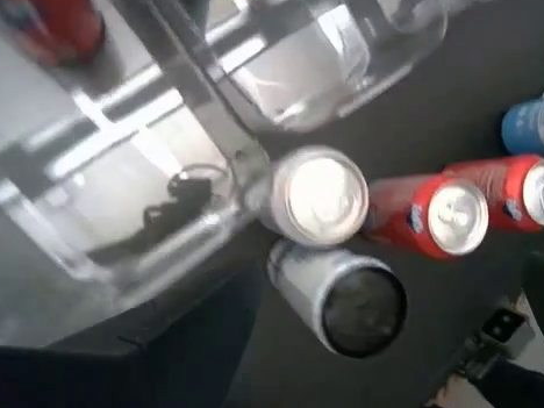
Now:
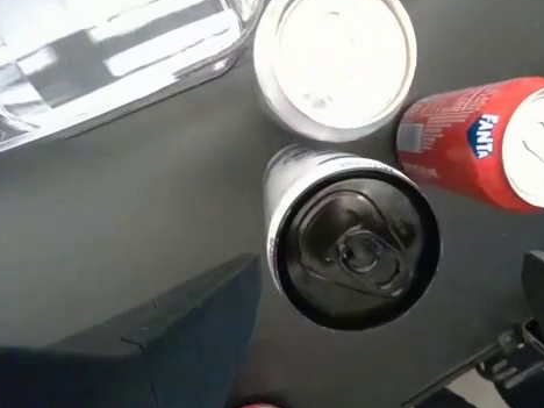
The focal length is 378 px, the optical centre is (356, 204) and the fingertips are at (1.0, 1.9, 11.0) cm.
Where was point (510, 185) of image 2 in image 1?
[438, 246]
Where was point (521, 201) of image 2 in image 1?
[446, 254]
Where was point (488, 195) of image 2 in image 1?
[427, 253]
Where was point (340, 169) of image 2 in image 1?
[347, 269]
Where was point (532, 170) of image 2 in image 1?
[448, 233]
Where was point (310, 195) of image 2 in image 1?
[336, 288]
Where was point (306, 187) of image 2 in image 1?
[330, 287]
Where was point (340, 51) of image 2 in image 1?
[325, 196]
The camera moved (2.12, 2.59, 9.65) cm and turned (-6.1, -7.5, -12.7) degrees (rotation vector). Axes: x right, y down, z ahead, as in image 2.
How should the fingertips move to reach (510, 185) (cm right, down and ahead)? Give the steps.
In image 1: (438, 246)
Lens distortion: small
With the camera's turn undone = (438, 246) rotated by (6.1, 7.5, 12.7) degrees = (483, 230)
Parallax in y = 230 - 185 = 45 px
Pixels from centre = 230 - 204 = 26 px
Depth = (focal length * move down - pixels from centre * move ahead) / parallax = (378 * 2.59 - 26 * 9.65) / 45 = (979.02 - 250.9) / 45 = 728.12 / 45 = 16.2 cm
Right of the camera = (x - centre x) * depth / focal length = (510 - 356) * 16.2 / 378 = 6.6 cm
Down from the camera = (y - centre y) * depth / focal length = (185 - 204) * 16.2 / 378 = -0.8 cm
Offset = (right, down, depth) - fingertips = (6.6, -0.8, 16.2) - (1.0, 1.9, 11.0) = (5.6, -2.7, 5.2) cm
Would the fingertips close on that exact spot? no
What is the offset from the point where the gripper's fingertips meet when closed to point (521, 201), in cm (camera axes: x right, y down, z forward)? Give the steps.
In image 1: (446, 254)
Lens distortion: small
With the camera's turn undone = (446, 254) rotated by (6.1, 7.5, 12.7) degrees = (489, 239)
Parallax in y = 239 - 201 = 38 px
Pixels from centre = 239 - 204 = 35 px
Depth = (focal length * move down - pixels from centre * move ahead) / parallax = (378 * 2.59 - 35 * 9.65) / 38 = (979.02 - 337.75) / 38 = 641.27 / 38 = 16.9 cm
Right of the camera = (x - centre x) * depth / focal length = (521 - 356) * 16.9 / 378 = 7.4 cm
Down from the camera = (y - centre y) * depth / focal length = (201 - 204) * 16.9 / 378 = -0.1 cm
Offset = (right, down, depth) - fingertips = (7.4, -0.1, 16.9) - (1.0, 1.9, 11.0) = (6.4, -2.0, 5.9) cm
Would the fingertips close on that exact spot? no
